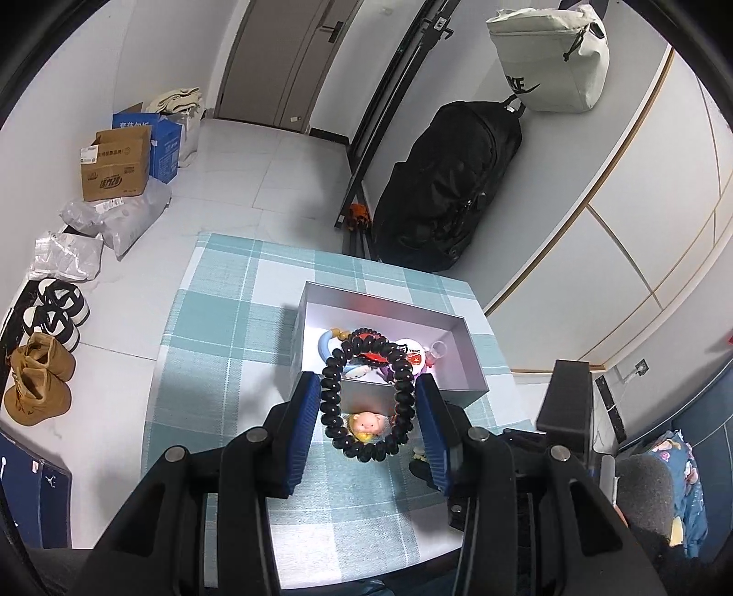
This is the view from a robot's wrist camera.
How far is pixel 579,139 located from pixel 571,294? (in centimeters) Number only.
38.3

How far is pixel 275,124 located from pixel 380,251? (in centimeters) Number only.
205.7

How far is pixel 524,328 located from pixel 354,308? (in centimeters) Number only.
56.5

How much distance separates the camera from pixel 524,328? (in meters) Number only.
0.652

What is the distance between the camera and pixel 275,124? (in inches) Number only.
75.6

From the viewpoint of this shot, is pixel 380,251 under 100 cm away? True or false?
True

